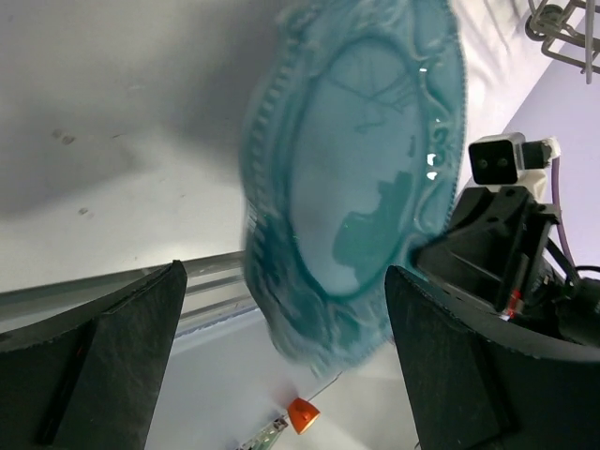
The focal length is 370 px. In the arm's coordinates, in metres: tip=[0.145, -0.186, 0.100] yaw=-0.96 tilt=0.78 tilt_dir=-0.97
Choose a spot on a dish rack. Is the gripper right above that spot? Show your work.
Dish rack: pixel (547, 25)
Where the gripper would land: (281, 269)
Error right in the image ≈ 0.429 m
Error up in the image ≈ -0.041 m (measured in the arm's xy plane; from this camera angle, the point appears above the landing spot)
Image right, in the arm's axes = (cos(yaw), sin(yaw)) = (cos(-0.96), sin(-0.96)) = (0.574, -0.819)
Image up, in the arm's axes = (-sin(yaw), cos(yaw)) = (0.819, 0.574)
Move = error right × image right + error up × image up = 0.429 × (0.574, -0.819) + (-0.041) × (0.819, 0.574) = (0.213, -0.375) m
Target = tip + move = (0.145, -0.186) + (0.213, -0.375) = (0.358, -0.561) m
Distance to move = √(0.213² + (-0.375)²) = 0.431 m
Lined up (within 0.02 m)? 0.431 ≥ 0.02, so no
